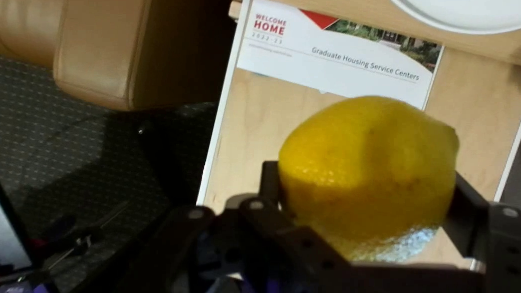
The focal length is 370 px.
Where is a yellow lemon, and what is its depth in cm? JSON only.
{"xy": [367, 159], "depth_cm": 13.2}
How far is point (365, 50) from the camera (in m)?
0.420
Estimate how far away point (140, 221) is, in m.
1.222
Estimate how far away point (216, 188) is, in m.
0.459
